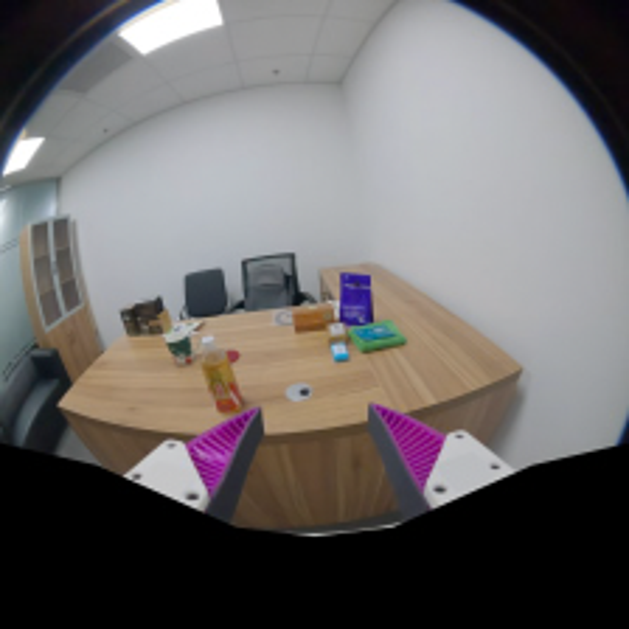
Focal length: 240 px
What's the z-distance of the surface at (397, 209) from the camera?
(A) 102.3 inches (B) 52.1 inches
B
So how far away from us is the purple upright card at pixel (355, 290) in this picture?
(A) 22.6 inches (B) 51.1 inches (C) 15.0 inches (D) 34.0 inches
D
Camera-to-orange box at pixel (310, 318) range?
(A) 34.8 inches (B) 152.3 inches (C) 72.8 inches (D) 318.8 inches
A
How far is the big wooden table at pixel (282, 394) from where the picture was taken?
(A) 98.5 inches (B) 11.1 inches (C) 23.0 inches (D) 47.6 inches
C
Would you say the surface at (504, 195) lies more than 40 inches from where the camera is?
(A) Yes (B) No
B
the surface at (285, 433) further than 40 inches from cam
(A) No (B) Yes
A
